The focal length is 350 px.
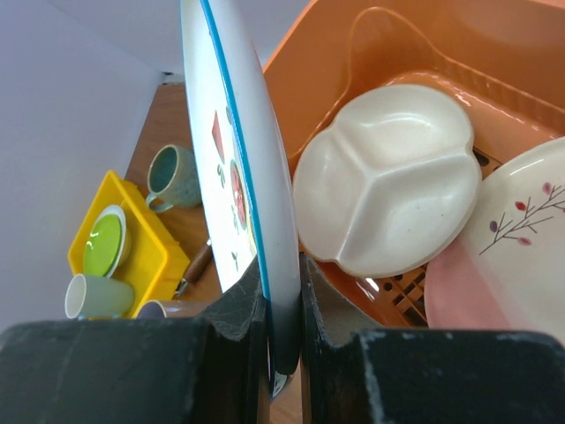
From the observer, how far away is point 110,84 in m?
0.832

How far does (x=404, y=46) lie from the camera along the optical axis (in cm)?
36.0

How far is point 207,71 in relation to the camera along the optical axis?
219 mm

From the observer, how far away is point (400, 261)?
12.62 inches

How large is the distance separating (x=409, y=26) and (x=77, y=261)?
0.835m

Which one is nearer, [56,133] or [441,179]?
[441,179]

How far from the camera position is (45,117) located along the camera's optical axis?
75.3 cm

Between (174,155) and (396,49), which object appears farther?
(174,155)

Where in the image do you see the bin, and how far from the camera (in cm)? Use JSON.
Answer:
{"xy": [353, 45], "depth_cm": 36.8}

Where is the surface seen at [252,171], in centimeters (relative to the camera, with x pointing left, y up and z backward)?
(1.0, 1.2, -9.0)

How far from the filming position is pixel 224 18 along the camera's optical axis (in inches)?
3.74

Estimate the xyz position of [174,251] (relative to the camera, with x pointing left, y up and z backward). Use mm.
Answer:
(198, -58, -595)

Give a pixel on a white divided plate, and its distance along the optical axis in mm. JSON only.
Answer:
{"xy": [388, 177], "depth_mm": 350}

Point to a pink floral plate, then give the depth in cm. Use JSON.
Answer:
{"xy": [503, 256], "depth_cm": 27.2}

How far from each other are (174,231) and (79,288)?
20.5 cm

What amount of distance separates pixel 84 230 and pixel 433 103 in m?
0.805

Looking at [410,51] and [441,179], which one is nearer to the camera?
[441,179]

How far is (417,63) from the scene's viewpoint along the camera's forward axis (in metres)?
0.375

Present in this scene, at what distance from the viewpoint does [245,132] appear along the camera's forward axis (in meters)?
0.090
